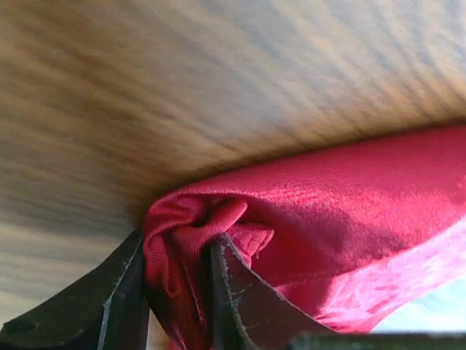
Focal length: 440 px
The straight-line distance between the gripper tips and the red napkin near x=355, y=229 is 5.7 cm.
